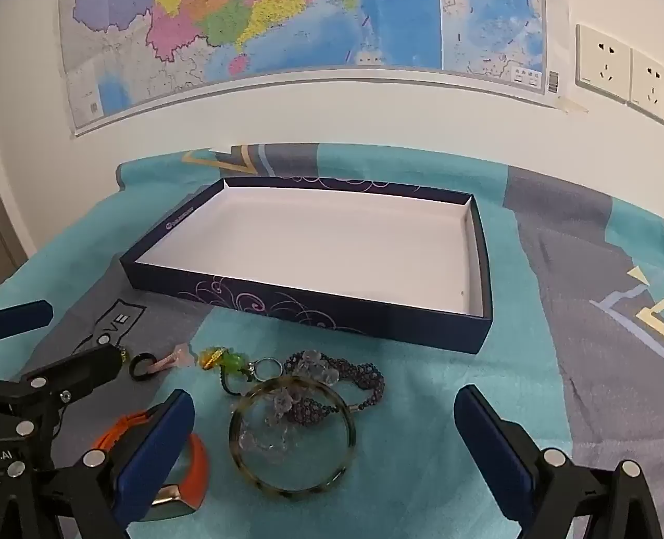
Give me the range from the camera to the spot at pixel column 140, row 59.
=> 0.401 metres
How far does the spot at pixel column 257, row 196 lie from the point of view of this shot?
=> 0.376 metres
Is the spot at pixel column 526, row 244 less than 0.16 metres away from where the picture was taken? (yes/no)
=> No
